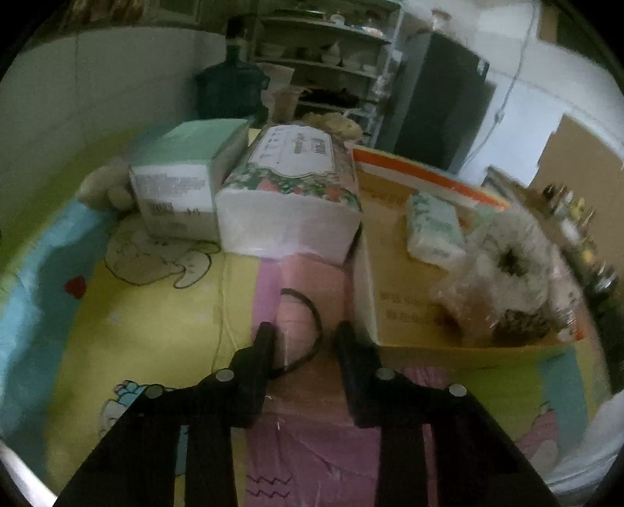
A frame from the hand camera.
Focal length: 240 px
Of the spot at pixel (313, 311) and the spot at pixel (286, 133), which lies nearer to the camera? Reply in plain English.
Going with the spot at pixel (313, 311).
Find out if the spot at pixel (178, 380) is farther than 1.7 inches from the camera
yep
camera to the spot at pixel (200, 81) distance pls
Reply in plain English.
Roughly 24.7 inches.
Distance between the spot at pixel (141, 388) and the spot at pixel (273, 98) please
Reply in plain English.
That's roughly 51.6 inches.
